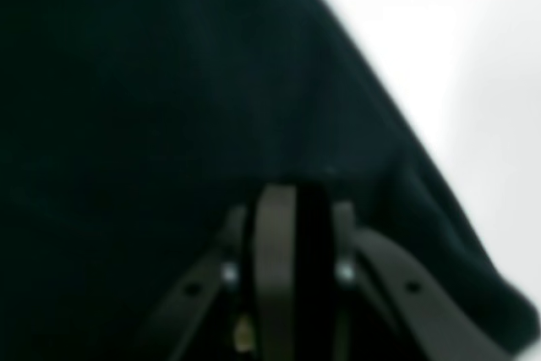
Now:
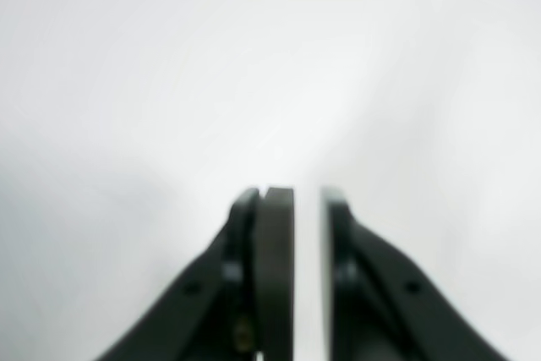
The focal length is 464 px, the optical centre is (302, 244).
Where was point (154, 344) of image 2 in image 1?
on the gripper
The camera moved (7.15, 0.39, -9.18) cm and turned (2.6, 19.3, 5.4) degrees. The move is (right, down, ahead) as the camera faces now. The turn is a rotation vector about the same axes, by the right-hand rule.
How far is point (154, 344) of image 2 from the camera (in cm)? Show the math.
Match in image 1: it moves with the camera, so can't triangulate
Estimated depth ~ 6.9 cm
